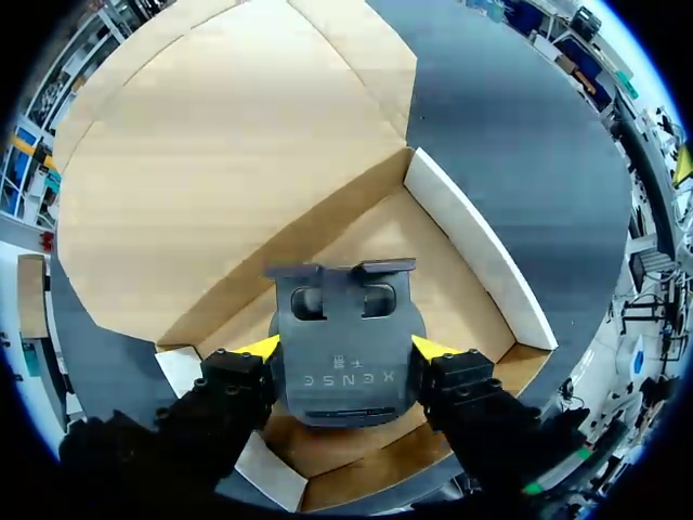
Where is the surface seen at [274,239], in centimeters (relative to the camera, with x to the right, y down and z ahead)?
(-3.3, -0.6, 9.9)

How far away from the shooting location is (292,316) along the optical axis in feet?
0.303

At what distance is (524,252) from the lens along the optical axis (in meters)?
0.130

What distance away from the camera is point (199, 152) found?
77 mm

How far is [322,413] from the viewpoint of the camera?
0.087 metres

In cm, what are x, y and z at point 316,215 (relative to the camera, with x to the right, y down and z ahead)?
(-1.5, -1.8, 10.4)

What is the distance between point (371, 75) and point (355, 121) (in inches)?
1.12

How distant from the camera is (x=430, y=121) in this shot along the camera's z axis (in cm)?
14.9

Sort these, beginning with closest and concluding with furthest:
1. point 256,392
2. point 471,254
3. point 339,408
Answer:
point 256,392 < point 339,408 < point 471,254

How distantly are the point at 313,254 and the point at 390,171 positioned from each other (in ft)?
0.205

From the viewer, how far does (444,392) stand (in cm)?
6.0

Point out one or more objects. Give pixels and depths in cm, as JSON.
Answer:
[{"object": "dark grey metal phone stand", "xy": [344, 374], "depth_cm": 8.8}]

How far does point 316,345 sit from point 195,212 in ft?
0.254

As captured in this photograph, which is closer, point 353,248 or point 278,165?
point 278,165

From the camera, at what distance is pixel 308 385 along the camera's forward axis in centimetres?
8.8

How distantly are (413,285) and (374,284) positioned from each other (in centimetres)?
4.3

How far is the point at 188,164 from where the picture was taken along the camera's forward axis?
0.251 feet

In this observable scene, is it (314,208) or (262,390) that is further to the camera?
(314,208)
